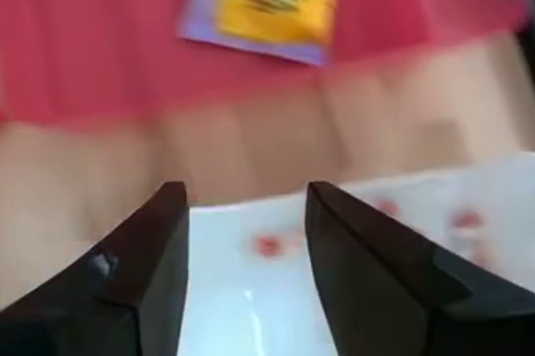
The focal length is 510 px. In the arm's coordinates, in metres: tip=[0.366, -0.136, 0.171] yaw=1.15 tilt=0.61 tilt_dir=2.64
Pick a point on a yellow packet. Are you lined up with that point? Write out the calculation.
Yellow packet: at (274, 10)
Spot straight below the gripper: (215, 233)
Gap right in the image ≈ 0.032 m
Gap up in the image ≈ 0.124 m
Image right, in the arm's axes = (cos(yaw), sin(yaw)) = (cos(1.15), sin(1.15)) = (0.408, 0.913)
Image up, in the arm's axes = (-sin(yaw), cos(yaw)) = (-0.913, 0.408)
Move = gap right · image right + gap up · image up = 0.032 · (0.408, 0.913) + 0.124 · (-0.913, 0.408) = (-0.100, 0.080) m
Goal = tip + move = (0.366, -0.136) + (-0.100, 0.080) = (0.266, -0.056) m
Length of the move = √((-0.100)² + 0.080²) = 0.128 m
Lined up (within 0.02 m)? 0.128 ≥ 0.02, so no
